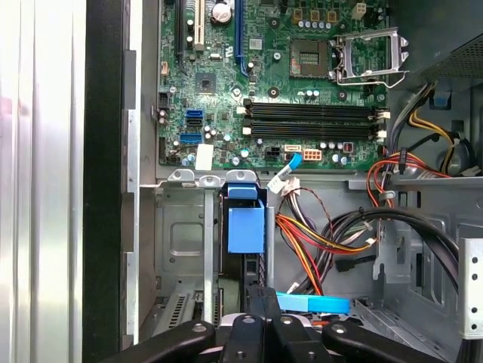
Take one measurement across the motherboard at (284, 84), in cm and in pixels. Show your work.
Actual size ~ 23.9 cm
Edge pixels: (159, 83), (383, 85)
Size in pixels = sqrt((383 - 159)**2 + (85 - 83)**2) = 224 px
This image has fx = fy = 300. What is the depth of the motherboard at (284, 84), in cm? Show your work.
Depth = focal length * actual size / size in pixels = 300 * 23.9 / 224 = 32.0 cm
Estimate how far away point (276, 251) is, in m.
0.328
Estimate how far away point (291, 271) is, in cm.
32.8
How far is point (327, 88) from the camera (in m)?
0.319
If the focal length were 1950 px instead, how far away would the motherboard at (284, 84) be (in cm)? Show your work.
Depth = focal length * actual size / size in pixels = 1950 * 23.9 / 224 = 208.1 cm
